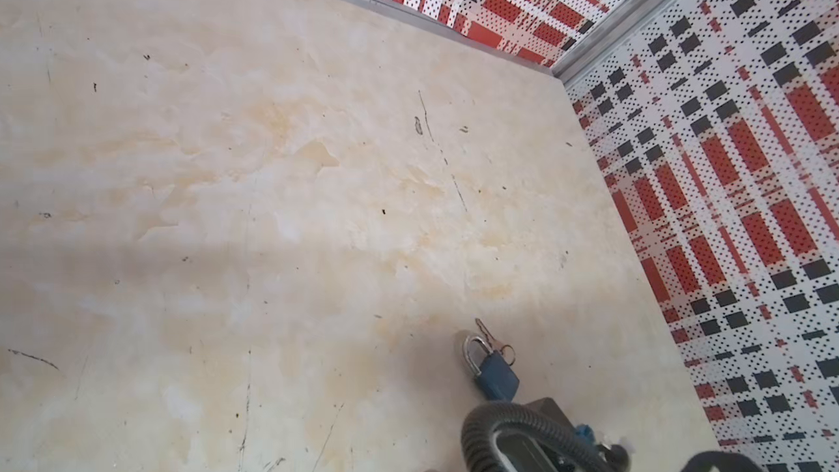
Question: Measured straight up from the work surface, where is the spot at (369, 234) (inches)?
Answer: 0.0

